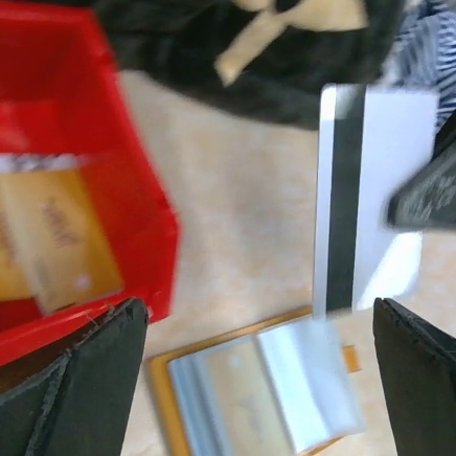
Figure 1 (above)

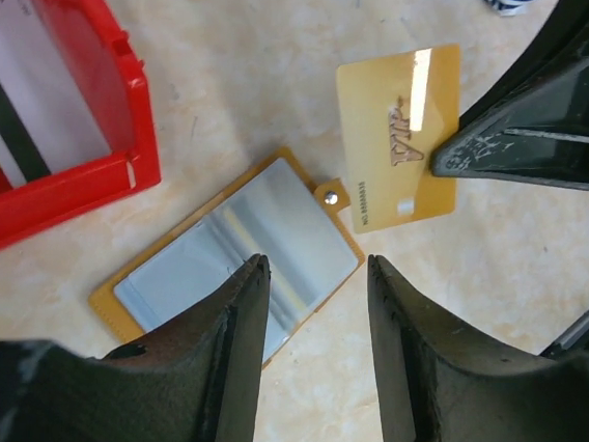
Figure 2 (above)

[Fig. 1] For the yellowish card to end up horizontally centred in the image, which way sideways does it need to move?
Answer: Right.
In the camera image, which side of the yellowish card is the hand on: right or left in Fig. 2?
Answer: Left.
